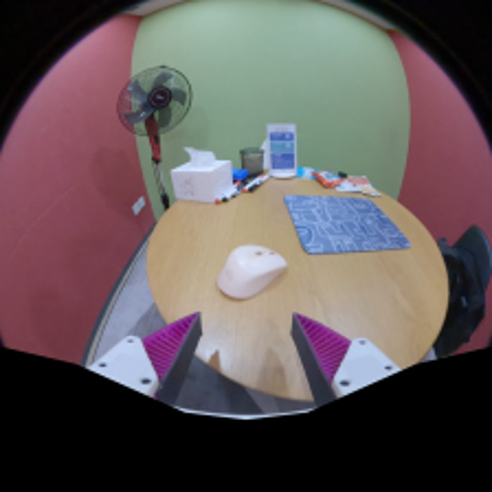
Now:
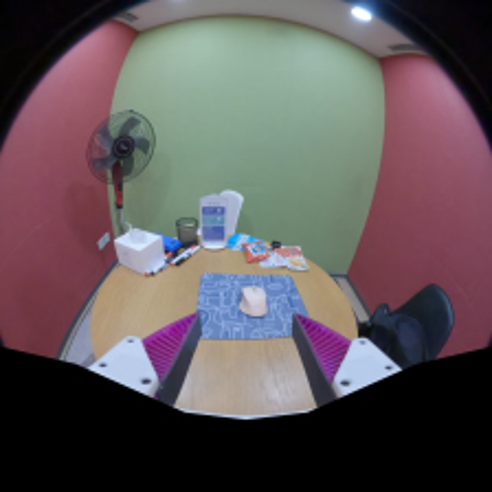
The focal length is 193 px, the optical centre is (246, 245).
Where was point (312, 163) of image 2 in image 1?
[351, 111]
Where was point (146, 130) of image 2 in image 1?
[180, 83]
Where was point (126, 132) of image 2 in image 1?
[160, 85]
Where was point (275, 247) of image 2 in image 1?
[343, 176]
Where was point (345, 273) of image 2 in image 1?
hidden
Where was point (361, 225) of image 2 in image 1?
[401, 173]
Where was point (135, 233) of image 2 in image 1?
[199, 158]
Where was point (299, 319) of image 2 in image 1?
on the gripper
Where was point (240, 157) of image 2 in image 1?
[280, 104]
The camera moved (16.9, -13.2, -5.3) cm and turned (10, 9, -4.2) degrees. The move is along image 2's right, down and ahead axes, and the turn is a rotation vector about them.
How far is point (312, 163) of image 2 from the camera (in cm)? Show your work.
Match in image 1: (351, 111)
Lens distortion: too large to triangulate
Estimated depth ≈ 134.4 cm
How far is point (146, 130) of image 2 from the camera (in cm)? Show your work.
Match in image 1: (180, 83)
Lens distortion: too large to triangulate
Estimated depth ≈ 87.4 cm
